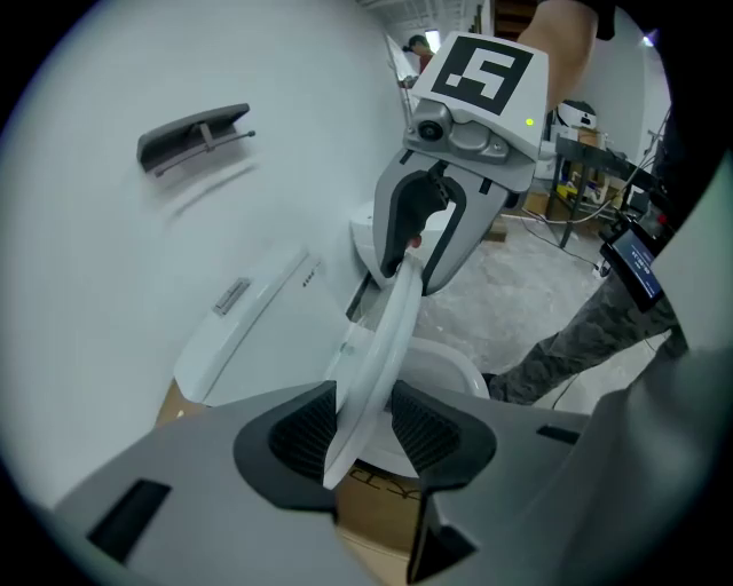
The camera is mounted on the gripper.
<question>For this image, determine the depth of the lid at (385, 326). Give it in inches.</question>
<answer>4.7</answer>
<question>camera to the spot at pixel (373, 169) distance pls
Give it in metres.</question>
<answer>1.130</answer>
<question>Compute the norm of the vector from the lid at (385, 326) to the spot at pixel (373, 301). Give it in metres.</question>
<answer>1.073</answer>
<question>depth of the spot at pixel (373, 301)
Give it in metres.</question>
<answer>1.191</answer>
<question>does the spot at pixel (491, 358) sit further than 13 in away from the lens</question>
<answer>Yes.</answer>
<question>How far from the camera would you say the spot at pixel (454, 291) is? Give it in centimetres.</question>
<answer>104.6</answer>
